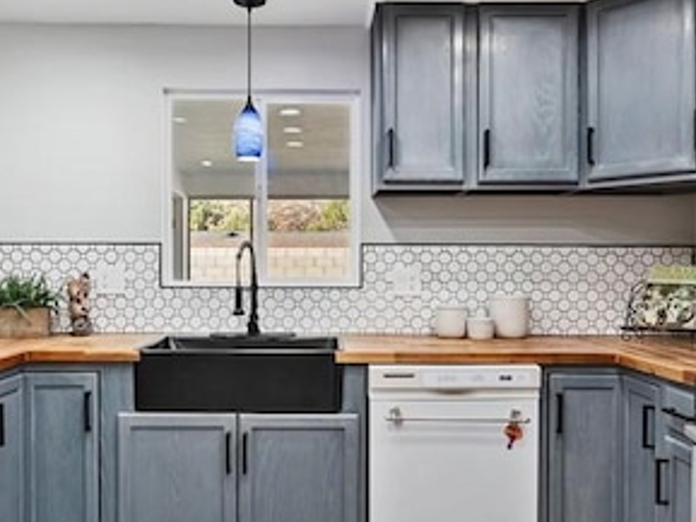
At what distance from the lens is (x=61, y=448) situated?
264cm

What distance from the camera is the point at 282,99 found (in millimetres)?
3435

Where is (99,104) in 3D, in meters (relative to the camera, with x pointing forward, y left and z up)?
(3.36, 1.17, 0.73)

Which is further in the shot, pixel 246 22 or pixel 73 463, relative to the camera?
pixel 246 22

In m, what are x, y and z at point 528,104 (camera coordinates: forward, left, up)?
(3.06, -0.75, 0.65)

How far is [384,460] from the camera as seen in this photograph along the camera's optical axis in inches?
104

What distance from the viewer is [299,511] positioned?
8.70ft

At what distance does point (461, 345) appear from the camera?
9.41 feet

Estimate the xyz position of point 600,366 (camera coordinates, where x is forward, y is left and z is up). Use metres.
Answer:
(2.69, -0.93, -0.40)

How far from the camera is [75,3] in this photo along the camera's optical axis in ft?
10.2

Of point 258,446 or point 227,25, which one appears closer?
point 258,446

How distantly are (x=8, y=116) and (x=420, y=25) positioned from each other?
1.94 meters

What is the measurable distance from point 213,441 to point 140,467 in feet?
0.95

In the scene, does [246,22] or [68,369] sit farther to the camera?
[246,22]

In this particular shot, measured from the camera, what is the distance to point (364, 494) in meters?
2.67

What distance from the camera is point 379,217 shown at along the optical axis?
3.39 m

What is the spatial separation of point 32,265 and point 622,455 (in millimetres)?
2674

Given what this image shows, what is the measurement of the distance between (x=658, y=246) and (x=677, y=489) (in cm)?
142

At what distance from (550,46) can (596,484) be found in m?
1.77

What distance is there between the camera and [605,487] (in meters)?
2.69

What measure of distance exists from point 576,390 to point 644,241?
3.45 ft
